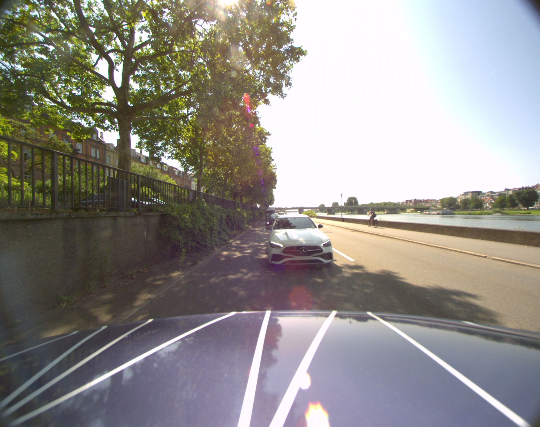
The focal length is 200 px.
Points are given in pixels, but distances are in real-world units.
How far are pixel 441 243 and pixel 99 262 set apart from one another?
503 inches

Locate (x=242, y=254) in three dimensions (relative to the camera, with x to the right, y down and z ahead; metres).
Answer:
(-1.12, 1.67, 7.94)

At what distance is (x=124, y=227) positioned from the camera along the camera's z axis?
4.48 metres

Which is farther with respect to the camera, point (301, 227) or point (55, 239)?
point (301, 227)

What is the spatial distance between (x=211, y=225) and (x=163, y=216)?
269cm

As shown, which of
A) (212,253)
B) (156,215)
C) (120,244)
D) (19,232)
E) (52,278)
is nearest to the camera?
(19,232)

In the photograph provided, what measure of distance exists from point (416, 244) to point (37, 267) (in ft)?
40.4

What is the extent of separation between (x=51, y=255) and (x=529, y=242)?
14.1 meters

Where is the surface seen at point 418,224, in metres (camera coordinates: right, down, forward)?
(10.23, 0.76, 13.57)

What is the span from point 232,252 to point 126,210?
178 inches

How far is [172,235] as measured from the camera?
6.12m

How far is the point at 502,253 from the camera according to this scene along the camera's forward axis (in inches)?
279

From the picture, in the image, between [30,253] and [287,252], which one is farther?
[287,252]

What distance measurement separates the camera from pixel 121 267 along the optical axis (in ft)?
14.1

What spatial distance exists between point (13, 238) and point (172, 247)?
3267 millimetres

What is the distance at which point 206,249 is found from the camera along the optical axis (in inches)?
314

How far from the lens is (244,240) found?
12.0m

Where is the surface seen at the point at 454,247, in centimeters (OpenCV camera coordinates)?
(774, 142, 830)

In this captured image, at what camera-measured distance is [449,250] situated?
786 cm

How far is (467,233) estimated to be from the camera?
998 centimetres

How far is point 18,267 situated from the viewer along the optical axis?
2.58 metres

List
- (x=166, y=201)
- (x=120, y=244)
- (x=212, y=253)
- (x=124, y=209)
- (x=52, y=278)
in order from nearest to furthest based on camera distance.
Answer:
(x=52, y=278) < (x=120, y=244) < (x=124, y=209) < (x=166, y=201) < (x=212, y=253)

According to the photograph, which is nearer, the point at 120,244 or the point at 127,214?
the point at 120,244
